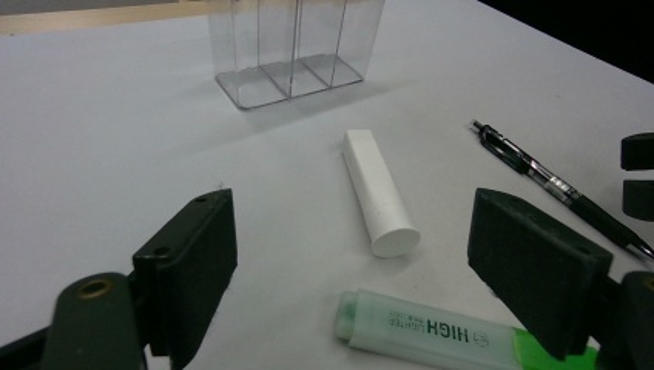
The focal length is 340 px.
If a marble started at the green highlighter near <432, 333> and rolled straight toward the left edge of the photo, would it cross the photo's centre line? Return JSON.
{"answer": "yes"}
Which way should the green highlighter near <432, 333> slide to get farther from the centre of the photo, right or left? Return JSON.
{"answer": "right"}
